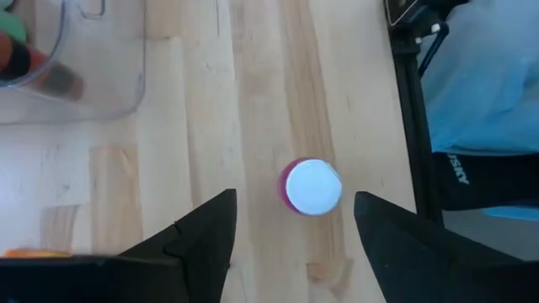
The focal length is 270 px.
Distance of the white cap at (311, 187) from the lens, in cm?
13.3 cm
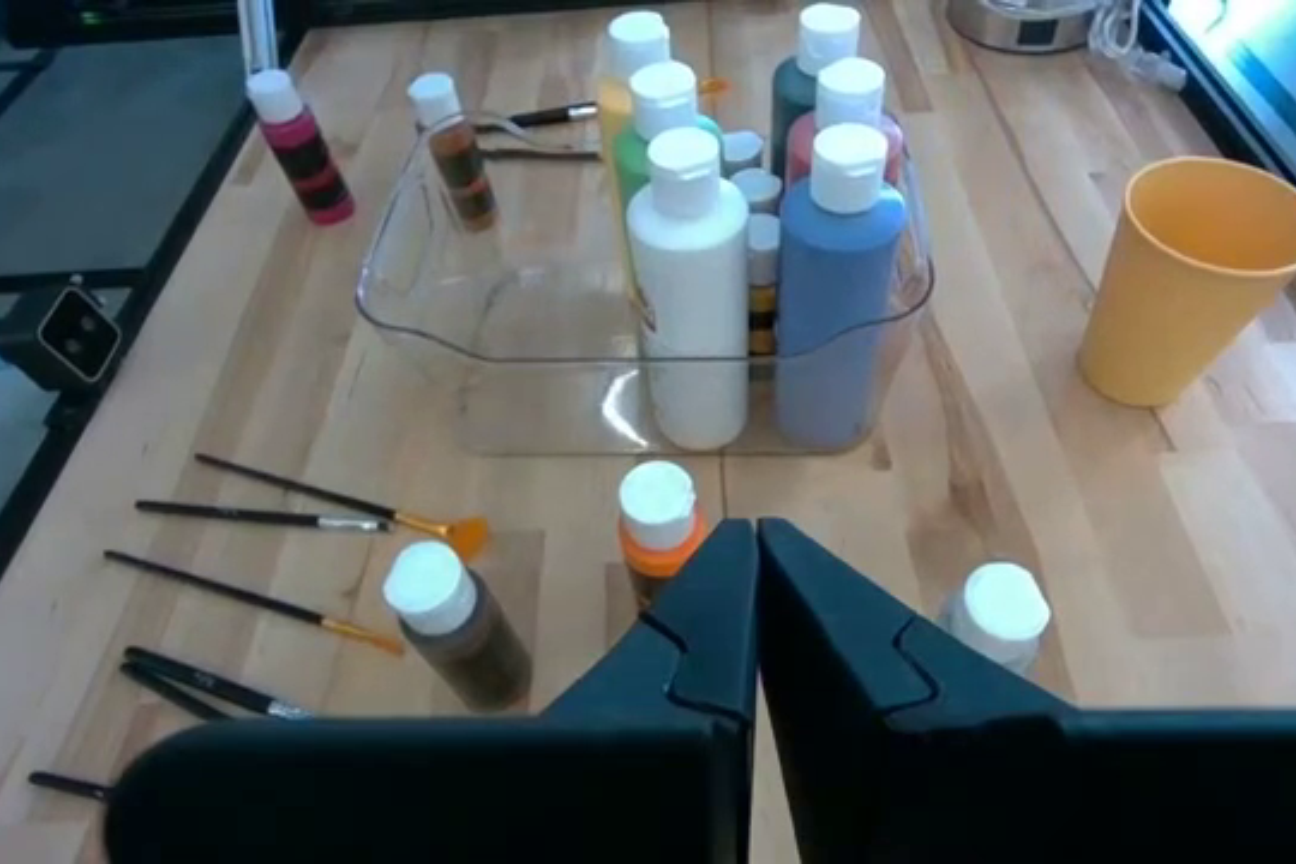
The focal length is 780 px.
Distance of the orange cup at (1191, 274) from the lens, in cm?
32.7 cm
